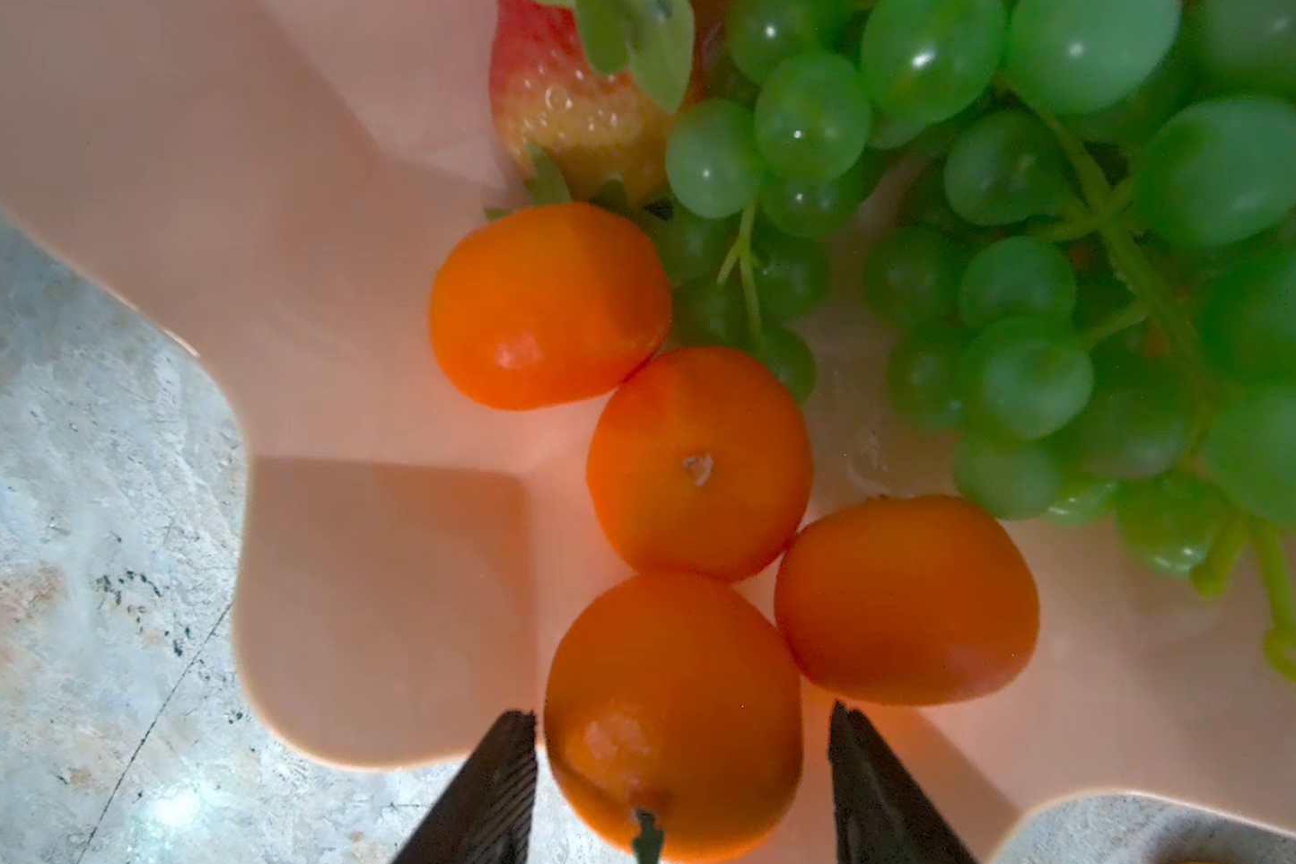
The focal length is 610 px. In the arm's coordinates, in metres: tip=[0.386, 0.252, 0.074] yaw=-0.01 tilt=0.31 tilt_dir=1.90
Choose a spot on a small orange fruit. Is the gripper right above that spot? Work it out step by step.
Small orange fruit: at (673, 693)
Going straight down, the gripper lands at: (670, 745)
Offset right in the picture ≈ 0.002 m
Offset up in the picture ≈ 0.014 m
Picture right, in the arm's axes = (cos(yaw), sin(yaw)) = (cos(-0.01), sin(-0.01)) = (1.000, -0.010)
Picture up, in the arm's axes = (-sin(yaw), cos(yaw)) = (0.010, 1.000)
Move = offset right · picture right + offset up · picture up = 0.002 · (1.000, -0.010) + 0.014 · (0.010, 1.000) = (0.002, 0.014) m
New position = tip + move = (0.386, 0.252) + (0.002, 0.014) = (0.388, 0.266) m
Distance to move = √(0.002² + 0.014²) = 0.014 m
Lined up (within 0.02 m)? 0.014 < 0.02, so yes
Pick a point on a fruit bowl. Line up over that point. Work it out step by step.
Fruit bowl: at (213, 61)
Going straight down, the gripper lands at: (670, 745)
Offset right in the picture ≈ -0.077 m
Offset up in the picture ≈ 0.099 m
Picture right, in the arm's axes = (cos(yaw), sin(yaw)) = (cos(-0.01), sin(-0.01)) = (1.000, -0.010)
Picture up, in the arm's axes = (-sin(yaw), cos(yaw)) = (0.010, 1.000)
Move = offset right · picture right + offset up · picture up = -0.077 · (1.000, -0.010) + 0.099 · (0.010, 1.000) = (-0.076, 0.100) m
New position = tip + move = (0.386, 0.252) + (-0.076, 0.100) = (0.310, 0.352) m
Distance to move = √((-0.076)² + 0.100²) = 0.126 m
Lined up to begin with (within 0.02 m)? 0.126 ≥ 0.02, so no
